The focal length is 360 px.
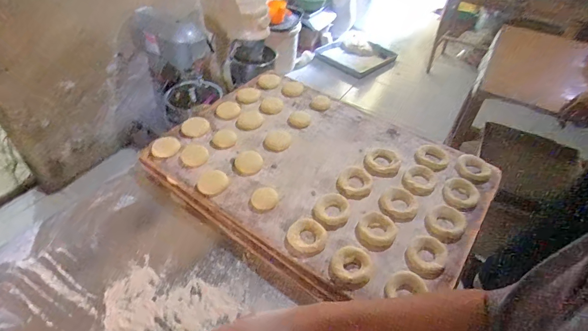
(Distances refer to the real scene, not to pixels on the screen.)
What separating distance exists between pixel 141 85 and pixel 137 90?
0.111 feet

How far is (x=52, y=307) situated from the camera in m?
0.544

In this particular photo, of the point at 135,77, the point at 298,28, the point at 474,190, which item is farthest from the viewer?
the point at 298,28

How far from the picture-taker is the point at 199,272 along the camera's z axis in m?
0.595

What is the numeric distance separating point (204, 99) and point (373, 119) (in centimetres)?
131.8

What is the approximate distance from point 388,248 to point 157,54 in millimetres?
1557

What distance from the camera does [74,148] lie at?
5.936 ft

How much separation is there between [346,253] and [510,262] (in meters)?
0.749

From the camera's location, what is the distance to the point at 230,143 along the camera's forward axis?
75.1cm

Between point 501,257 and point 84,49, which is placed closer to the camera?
point 501,257

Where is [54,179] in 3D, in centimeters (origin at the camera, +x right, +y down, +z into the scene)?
(-119.9, 7.0, 182.2)

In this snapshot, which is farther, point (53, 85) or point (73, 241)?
point (53, 85)

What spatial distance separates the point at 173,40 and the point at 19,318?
1439mm

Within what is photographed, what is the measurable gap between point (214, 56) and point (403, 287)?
5.211 feet

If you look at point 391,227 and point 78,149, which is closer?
point 391,227

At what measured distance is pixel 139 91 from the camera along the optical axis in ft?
6.037

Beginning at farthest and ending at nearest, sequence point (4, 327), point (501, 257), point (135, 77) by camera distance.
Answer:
point (135, 77)
point (501, 257)
point (4, 327)

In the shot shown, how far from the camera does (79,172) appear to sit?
6.106 ft

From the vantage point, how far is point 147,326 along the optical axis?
1.731 feet

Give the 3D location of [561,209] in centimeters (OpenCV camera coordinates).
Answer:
(73.7, 12.0, 100.0)

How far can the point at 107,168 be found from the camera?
1.948m

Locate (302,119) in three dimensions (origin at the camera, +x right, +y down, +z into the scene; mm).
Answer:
(19, -105, 820)

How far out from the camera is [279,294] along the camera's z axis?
0.573 metres
